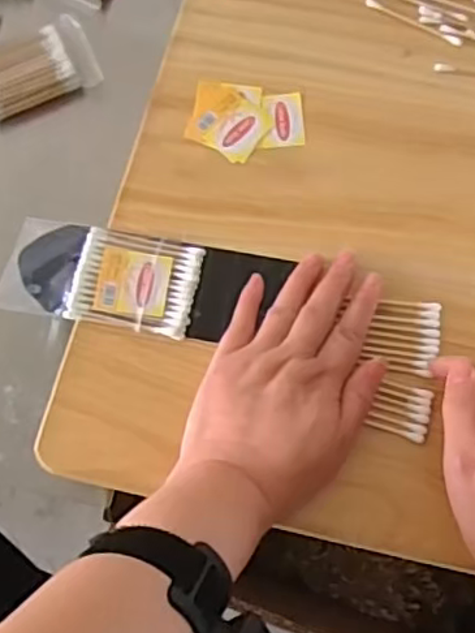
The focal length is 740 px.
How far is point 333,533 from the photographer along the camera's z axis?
426 millimetres

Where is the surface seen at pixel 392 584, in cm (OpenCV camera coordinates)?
(16.0, 27.7, 75.6)

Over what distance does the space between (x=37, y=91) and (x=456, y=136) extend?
0.303 m

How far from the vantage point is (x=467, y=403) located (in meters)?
0.384

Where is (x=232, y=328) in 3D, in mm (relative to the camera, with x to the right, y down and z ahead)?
(-3, 8, 450)

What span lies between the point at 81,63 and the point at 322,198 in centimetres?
21.5

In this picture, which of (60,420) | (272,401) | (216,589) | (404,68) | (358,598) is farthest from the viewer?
(358,598)

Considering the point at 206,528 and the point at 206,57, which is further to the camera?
the point at 206,57

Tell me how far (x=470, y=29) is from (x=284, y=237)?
0.656 ft

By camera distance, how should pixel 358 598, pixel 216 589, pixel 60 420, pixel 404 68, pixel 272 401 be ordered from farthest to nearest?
pixel 358 598
pixel 404 68
pixel 60 420
pixel 272 401
pixel 216 589

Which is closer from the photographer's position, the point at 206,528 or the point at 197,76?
the point at 206,528

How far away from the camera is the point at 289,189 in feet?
1.604

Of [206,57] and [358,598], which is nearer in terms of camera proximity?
[206,57]

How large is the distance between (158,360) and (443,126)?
24.4 cm

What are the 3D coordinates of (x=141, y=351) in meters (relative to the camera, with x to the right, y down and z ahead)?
(-0.058, 0.021, 0.457)

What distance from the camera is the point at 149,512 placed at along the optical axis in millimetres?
350

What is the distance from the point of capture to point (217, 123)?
0.501m

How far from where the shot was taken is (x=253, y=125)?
19.71 inches

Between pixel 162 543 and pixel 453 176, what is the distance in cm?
30.3

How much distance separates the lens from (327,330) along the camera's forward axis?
1.436 ft

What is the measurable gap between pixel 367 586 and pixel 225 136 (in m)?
0.495

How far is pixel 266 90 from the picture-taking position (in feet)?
1.662

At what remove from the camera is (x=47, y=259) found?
1.571 feet
